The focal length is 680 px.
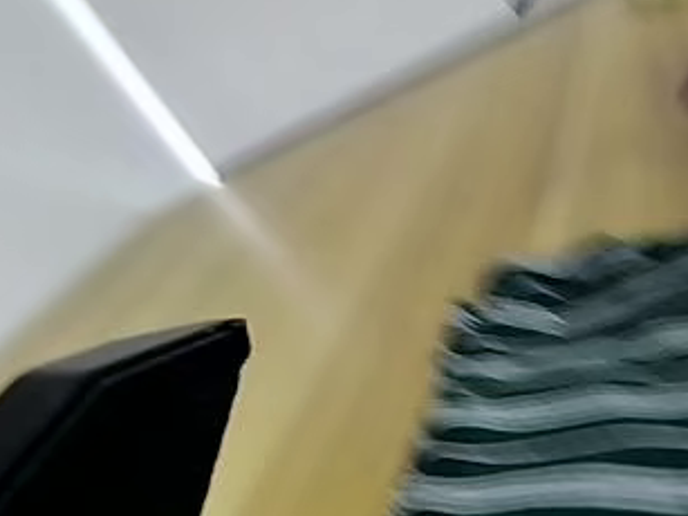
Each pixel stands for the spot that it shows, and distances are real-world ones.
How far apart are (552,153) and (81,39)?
2.272 ft

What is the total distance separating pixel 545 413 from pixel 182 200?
809mm

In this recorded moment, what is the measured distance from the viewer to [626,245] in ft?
1.049

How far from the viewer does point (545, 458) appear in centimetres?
24.0

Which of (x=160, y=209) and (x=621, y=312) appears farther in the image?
(x=160, y=209)

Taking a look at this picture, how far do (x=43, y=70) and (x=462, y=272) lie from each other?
692 mm

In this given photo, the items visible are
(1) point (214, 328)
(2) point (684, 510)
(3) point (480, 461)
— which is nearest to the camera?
(1) point (214, 328)

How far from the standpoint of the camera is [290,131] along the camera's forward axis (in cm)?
99.1

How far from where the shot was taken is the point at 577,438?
239mm

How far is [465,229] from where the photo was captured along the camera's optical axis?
443 mm

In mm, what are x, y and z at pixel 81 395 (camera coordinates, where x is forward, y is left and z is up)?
(72, 24, -13)

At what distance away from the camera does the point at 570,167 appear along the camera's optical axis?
1.421 feet

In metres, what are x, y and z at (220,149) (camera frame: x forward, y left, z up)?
(1.041, 0.171, 0.156)

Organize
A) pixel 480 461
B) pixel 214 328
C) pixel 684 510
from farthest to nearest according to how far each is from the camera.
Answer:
1. pixel 480 461
2. pixel 684 510
3. pixel 214 328

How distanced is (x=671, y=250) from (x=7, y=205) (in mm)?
746

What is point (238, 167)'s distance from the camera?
1062mm

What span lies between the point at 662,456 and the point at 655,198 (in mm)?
177

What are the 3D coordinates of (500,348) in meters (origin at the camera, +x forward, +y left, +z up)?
(0.311, -0.073, -0.043)

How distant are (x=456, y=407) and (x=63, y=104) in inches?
29.91

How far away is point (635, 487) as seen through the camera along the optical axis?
208 millimetres

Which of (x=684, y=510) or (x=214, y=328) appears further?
(x=684, y=510)

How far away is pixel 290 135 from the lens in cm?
100.0

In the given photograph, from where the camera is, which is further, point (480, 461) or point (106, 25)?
point (106, 25)
